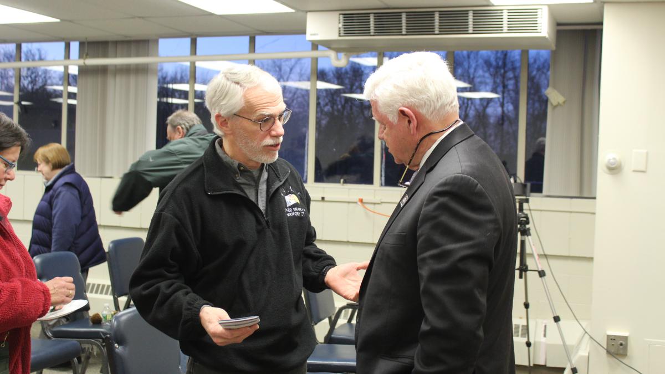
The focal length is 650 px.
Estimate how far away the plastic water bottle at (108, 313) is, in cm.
425.4
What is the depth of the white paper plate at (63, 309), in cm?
212.1
